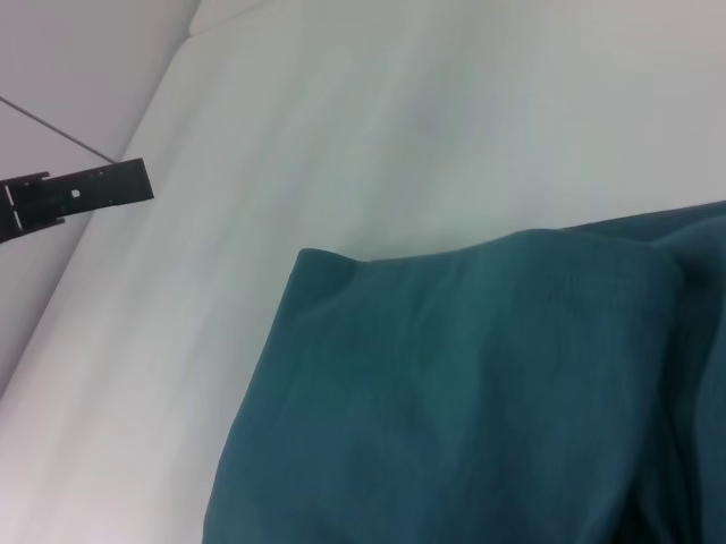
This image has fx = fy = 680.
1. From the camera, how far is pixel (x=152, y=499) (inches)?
17.9 inches
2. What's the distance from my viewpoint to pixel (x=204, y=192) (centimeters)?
61.3 centimeters
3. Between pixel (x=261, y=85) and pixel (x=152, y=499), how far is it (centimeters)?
36.3 centimeters
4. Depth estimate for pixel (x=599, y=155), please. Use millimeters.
305 millimeters
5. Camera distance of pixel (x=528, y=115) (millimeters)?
350 millimeters
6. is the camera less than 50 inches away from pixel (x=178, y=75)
yes
